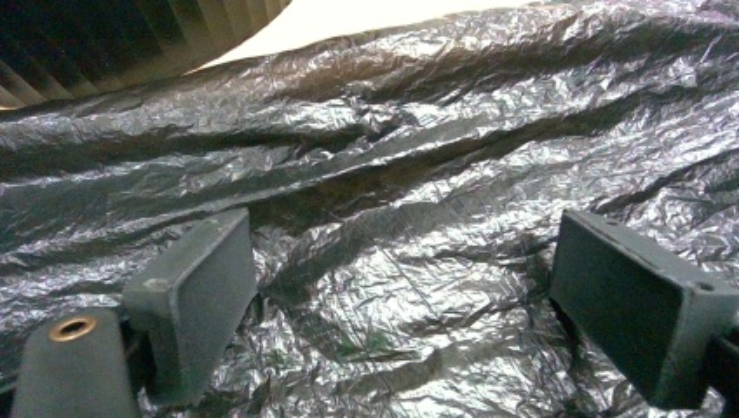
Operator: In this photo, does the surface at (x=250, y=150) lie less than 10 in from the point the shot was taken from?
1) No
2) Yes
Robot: 2
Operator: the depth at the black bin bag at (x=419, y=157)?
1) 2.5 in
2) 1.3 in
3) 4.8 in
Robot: 3
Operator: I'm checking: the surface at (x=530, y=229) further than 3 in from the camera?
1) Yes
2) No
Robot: 1
